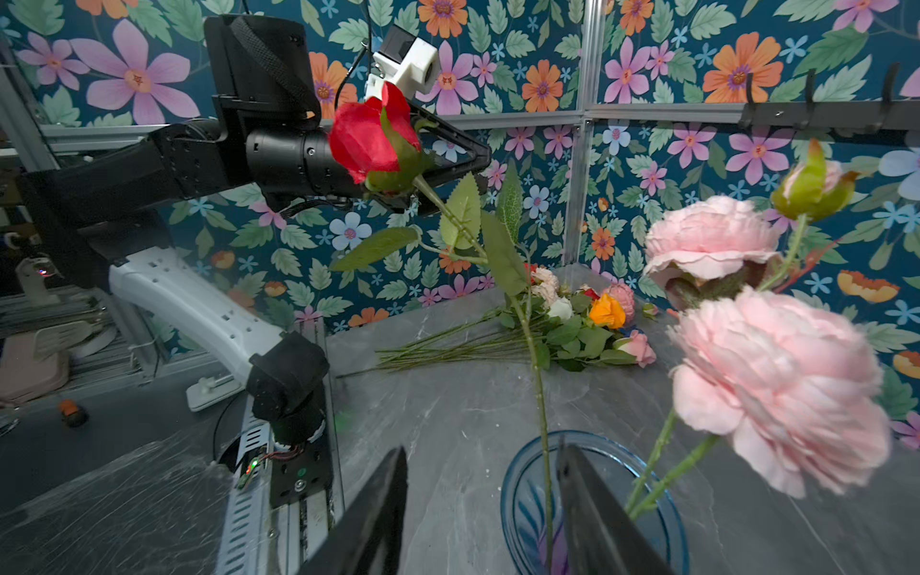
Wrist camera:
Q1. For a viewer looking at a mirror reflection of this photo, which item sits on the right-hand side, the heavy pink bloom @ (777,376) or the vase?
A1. the vase

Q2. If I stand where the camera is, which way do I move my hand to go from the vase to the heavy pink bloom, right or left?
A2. right

